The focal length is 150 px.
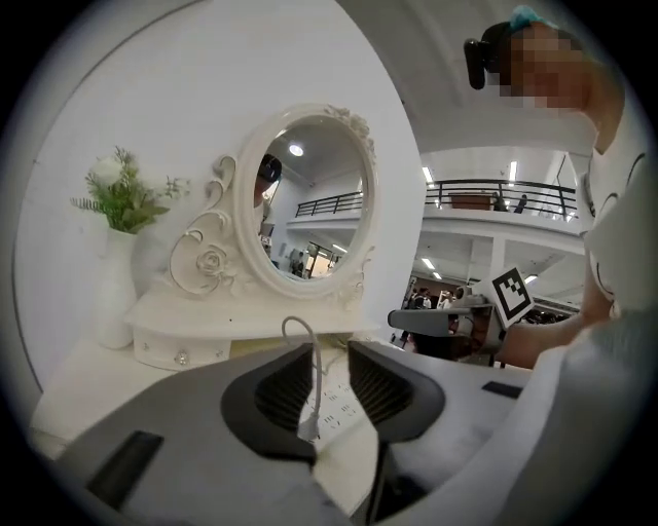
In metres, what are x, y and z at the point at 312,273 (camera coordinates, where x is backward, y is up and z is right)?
(-0.514, -0.035, -0.061)

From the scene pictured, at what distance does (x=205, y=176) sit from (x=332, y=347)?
59.5cm

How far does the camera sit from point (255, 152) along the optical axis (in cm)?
29.9

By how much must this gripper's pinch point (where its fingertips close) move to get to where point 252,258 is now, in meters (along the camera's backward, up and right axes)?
(-0.233, 0.065, -0.192)

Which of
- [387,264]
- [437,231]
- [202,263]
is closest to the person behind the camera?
[202,263]

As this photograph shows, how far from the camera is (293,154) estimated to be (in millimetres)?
395

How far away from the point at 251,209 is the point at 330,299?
39.7 centimetres

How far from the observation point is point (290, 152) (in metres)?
0.386

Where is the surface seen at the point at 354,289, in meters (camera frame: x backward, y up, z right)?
(-0.636, -0.109, 0.100)

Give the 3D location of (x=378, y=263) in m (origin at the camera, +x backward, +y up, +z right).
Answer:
(-0.760, -0.001, 0.245)

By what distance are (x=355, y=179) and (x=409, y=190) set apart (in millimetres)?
593

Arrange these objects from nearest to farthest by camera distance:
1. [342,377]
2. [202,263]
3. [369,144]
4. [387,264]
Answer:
[202,263] < [342,377] < [369,144] < [387,264]

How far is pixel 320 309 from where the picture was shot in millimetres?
532

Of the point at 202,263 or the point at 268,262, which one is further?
the point at 268,262

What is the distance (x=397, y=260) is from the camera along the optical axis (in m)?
0.940

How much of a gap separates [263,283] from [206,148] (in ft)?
1.148

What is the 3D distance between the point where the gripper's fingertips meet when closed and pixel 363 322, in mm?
544

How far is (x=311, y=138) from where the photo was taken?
0.415 m

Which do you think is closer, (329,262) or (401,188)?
(329,262)

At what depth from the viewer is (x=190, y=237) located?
0.251 meters

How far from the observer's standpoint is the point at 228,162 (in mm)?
265

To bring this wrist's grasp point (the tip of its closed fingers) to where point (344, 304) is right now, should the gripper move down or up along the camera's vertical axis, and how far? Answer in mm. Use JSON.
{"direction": "down", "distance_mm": 115}

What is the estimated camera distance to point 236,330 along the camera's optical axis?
0.248 m

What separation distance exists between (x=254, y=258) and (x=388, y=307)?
2.939 feet

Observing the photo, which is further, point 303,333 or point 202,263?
point 303,333

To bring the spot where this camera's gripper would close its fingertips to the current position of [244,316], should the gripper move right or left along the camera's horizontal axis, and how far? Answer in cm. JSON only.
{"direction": "left", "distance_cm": 20.0}

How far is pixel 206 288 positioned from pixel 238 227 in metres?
0.152
